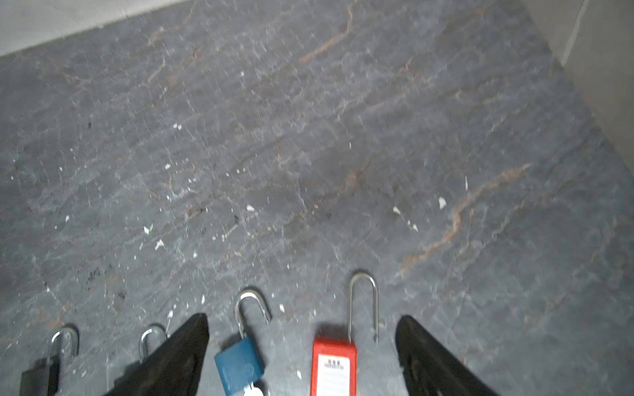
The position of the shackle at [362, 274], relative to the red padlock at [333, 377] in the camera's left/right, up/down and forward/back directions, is 33 millimetres right, 71 millimetres up and 32 millimetres forward.
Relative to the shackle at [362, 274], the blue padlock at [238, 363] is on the left in the image.
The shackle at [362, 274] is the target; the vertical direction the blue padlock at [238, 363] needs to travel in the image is up.
